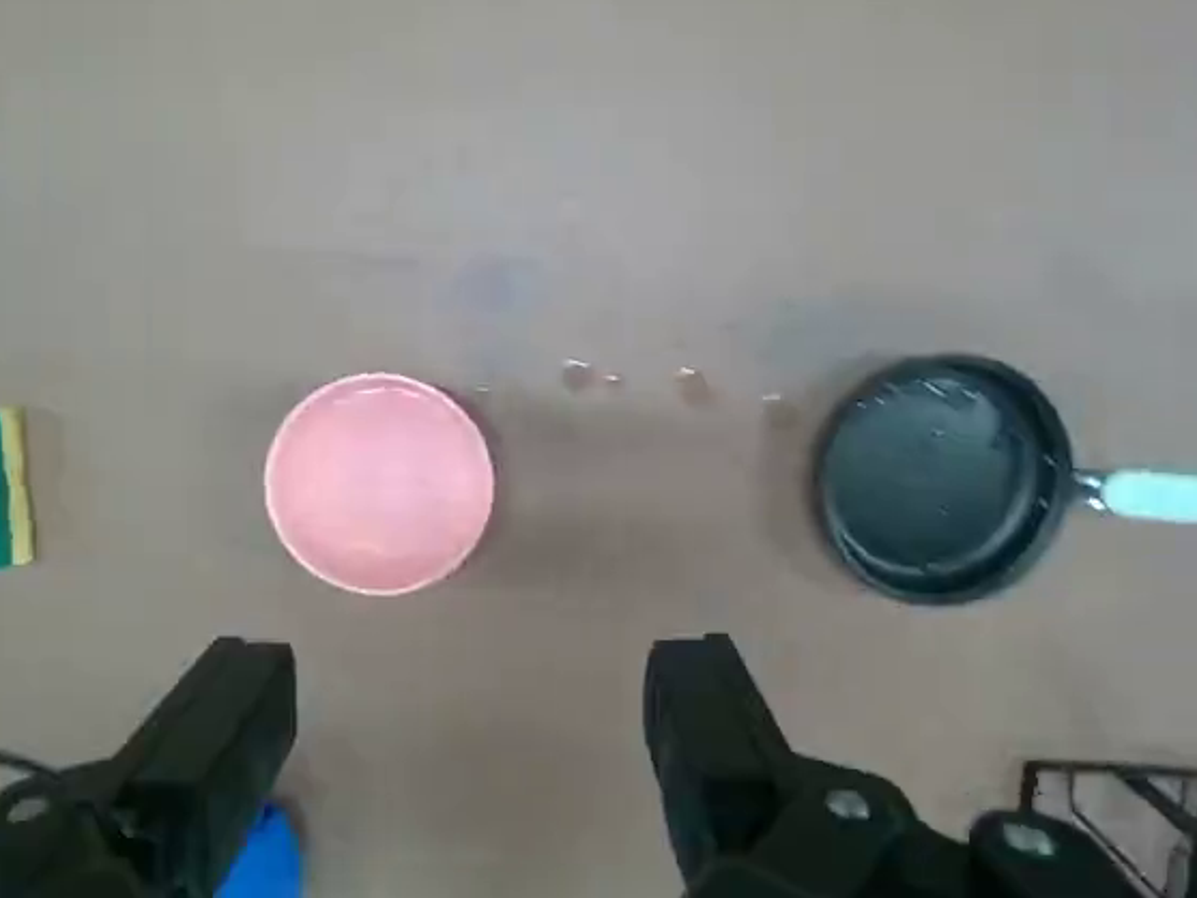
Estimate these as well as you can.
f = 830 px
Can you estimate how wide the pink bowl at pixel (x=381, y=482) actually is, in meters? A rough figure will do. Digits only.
0.14
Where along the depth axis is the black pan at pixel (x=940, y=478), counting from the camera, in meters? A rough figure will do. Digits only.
0.55
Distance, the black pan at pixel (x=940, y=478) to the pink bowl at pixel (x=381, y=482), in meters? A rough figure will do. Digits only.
0.37
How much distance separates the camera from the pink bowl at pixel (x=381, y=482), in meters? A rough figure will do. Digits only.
0.53
